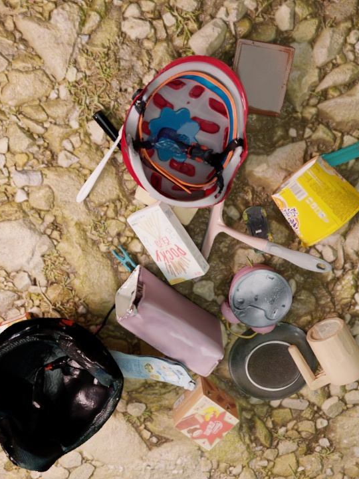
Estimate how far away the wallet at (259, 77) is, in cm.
104.6
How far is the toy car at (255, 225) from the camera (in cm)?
112.5
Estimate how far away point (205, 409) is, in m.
1.18
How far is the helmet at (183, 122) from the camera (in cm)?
102.0
